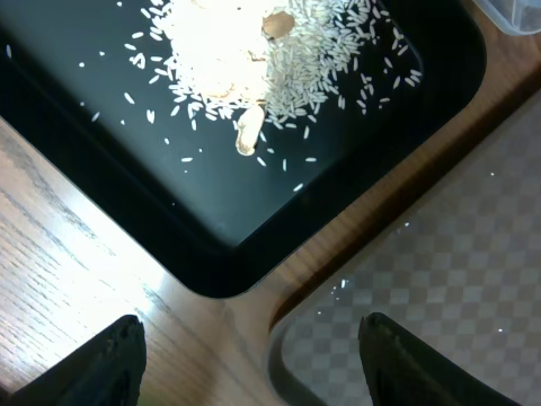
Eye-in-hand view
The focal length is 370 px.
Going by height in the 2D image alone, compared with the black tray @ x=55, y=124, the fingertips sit lower.
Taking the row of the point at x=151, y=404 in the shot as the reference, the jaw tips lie above it.
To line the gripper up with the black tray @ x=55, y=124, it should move 104 mm left and 24 mm up.
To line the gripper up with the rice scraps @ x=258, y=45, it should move 5 mm right and 62 mm up.
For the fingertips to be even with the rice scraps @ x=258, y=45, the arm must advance 139 mm.
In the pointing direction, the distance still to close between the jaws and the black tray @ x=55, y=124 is 125 mm.
